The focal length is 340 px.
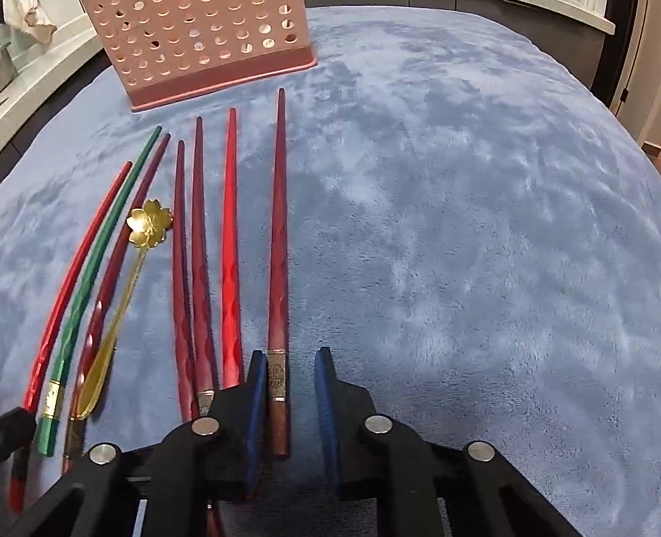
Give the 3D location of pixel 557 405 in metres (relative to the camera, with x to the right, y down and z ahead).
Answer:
(0.089, 0.050, 0.100)

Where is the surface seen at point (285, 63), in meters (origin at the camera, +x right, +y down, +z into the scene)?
(-0.035, -0.178, 0.252)

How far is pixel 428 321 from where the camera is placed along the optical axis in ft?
0.412

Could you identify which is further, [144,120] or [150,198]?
[144,120]

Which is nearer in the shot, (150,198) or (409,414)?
(409,414)

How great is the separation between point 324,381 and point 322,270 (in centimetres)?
5.5

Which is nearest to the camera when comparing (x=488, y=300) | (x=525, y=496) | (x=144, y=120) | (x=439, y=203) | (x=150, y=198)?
(x=525, y=496)

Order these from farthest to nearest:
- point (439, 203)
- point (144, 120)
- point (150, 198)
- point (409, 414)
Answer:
point (144, 120) → point (150, 198) → point (439, 203) → point (409, 414)

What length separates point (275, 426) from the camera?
0.106m

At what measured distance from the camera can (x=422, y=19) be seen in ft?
1.136

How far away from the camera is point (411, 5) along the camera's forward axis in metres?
0.611

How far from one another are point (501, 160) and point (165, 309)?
0.640ft

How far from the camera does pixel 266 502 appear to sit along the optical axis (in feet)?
0.306

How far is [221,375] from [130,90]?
283 millimetres

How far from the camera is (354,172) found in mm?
173

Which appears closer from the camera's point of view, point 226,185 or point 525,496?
point 525,496

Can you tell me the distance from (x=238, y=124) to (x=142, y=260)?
11.6 centimetres

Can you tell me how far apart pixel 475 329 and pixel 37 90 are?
654 mm

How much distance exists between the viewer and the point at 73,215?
18.1 centimetres

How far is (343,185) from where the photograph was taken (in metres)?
0.169

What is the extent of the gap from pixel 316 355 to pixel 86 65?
72.0 centimetres

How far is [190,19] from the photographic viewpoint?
20.0 centimetres

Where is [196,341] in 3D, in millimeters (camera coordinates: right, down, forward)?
(-54, 30, 126)
